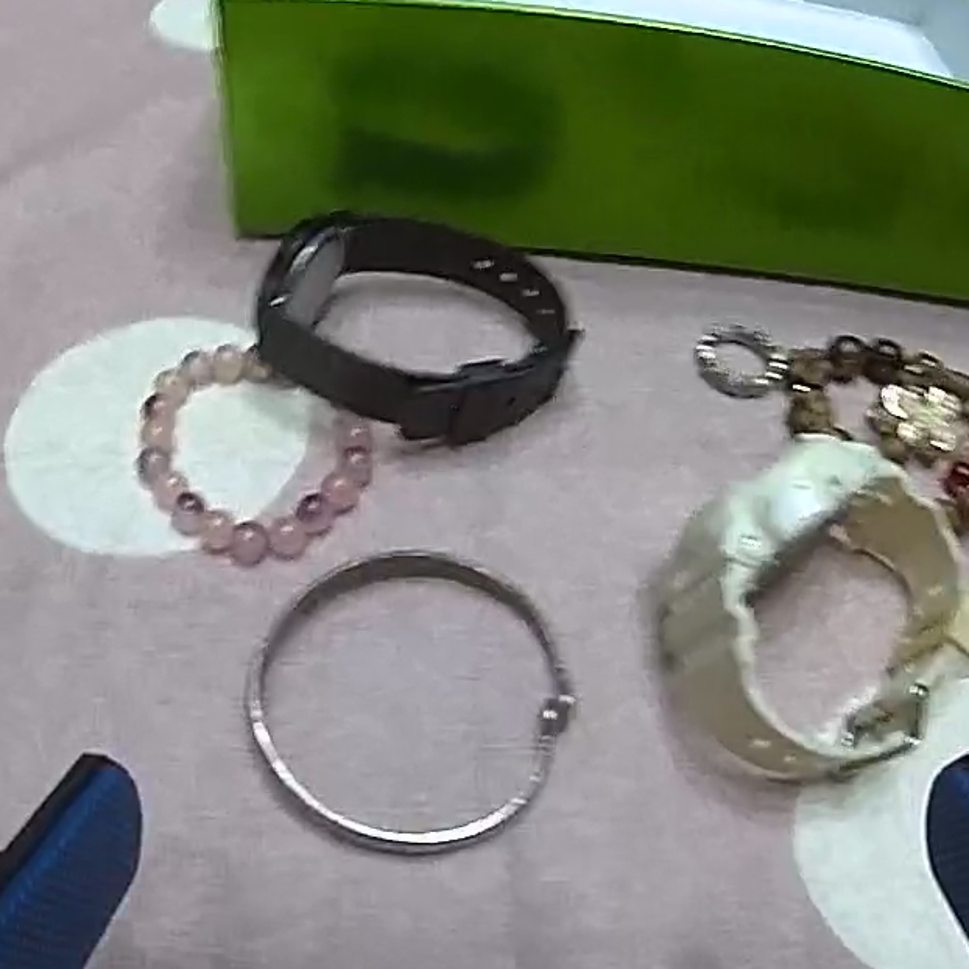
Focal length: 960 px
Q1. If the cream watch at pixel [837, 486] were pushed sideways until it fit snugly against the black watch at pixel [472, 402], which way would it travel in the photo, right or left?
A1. left

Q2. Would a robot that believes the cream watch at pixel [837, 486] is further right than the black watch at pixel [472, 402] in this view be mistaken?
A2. no

